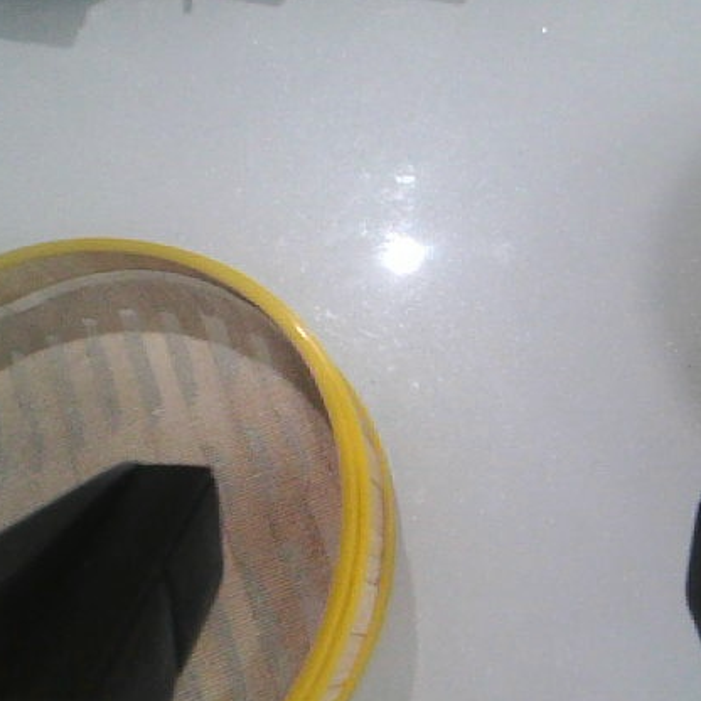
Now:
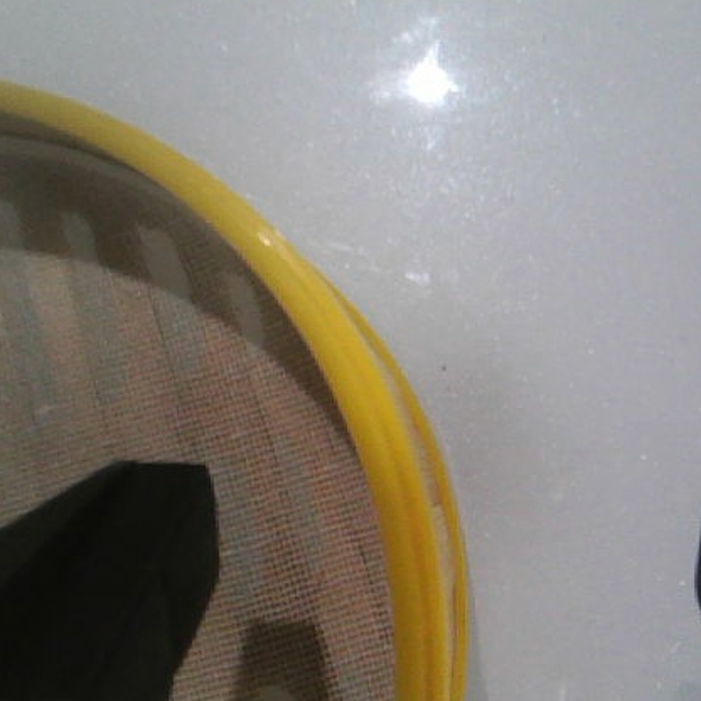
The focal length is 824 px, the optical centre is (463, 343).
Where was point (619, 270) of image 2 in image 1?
[474, 314]
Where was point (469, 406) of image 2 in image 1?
[395, 398]
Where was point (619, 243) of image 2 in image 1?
[473, 300]
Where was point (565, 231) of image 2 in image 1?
[443, 297]
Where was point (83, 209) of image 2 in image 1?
[175, 305]
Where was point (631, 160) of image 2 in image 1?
[477, 255]
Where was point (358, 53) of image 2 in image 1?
[319, 213]
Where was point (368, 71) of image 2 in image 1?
[326, 222]
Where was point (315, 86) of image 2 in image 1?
[297, 233]
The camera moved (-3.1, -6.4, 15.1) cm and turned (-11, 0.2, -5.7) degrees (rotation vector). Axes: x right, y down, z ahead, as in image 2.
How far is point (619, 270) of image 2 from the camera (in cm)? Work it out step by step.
In image 1: (474, 314)
Lens distortion: small
With the camera's turn undone = (474, 314) rotated by (11, -0.2, 5.7) degrees = (482, 154)
Parallax in x = 482 - 619 = -137 px
Pixels from centre = 482 - 463 = 19 px
Depth = (focal length * move right - pixels from centre * move ahead) / parallax = (824 * (-3.1) - 19 * 15.1) / (-137) = (-2554.4 - 286.9) / (-137) = -2841.3 / (-137) = 20.7 cm
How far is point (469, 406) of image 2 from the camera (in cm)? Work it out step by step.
In image 1: (395, 398)
Lens distortion: small
With the camera's turn undone = (395, 398) rotated by (11, -0.2, 5.7) degrees = (394, 232)
Parallax in y = 232 - 406 = -174 px
Pixels from centre = 232 - 343 = -111 px
Depth = (focal length * move down - pixels from centre * move ahead) / parallax = (824 * (-6.4) - (-111) * 15.1) / (-174) = (-5273.6 - (-1676.1)) / (-174) = -3597.5 / (-174) = 20.7 cm
